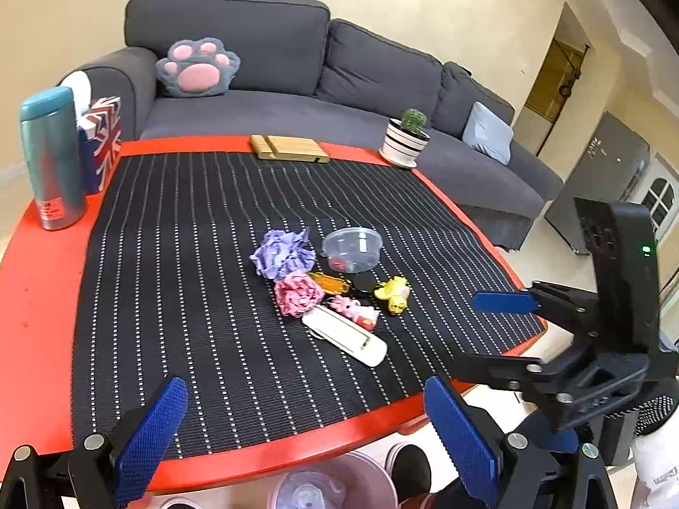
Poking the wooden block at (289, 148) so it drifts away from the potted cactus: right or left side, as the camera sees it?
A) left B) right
B
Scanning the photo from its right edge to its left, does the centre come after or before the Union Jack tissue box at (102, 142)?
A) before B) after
A
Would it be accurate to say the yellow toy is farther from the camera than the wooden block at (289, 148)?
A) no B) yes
A
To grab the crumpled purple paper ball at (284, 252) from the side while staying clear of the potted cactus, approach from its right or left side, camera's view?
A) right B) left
B
